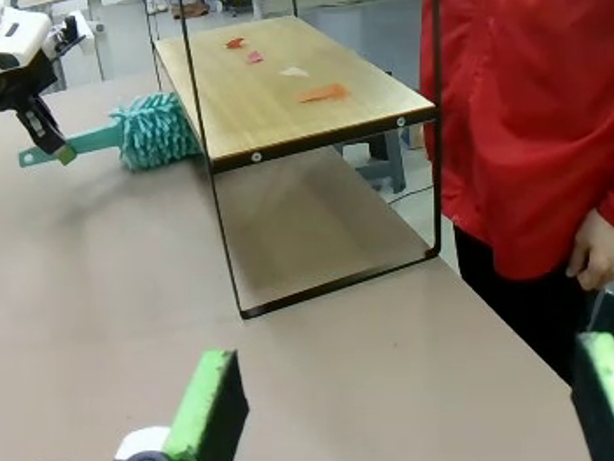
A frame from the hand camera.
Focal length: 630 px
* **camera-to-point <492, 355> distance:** 49.5 centimeters
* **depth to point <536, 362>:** 48.1 centimeters
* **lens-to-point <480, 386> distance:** 47.1 centimeters
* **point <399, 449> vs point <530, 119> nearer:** point <399, 449>
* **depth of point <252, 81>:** 62.4 centimeters
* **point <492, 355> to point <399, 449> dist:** 12.0 centimeters
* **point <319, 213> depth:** 71.0 centimeters
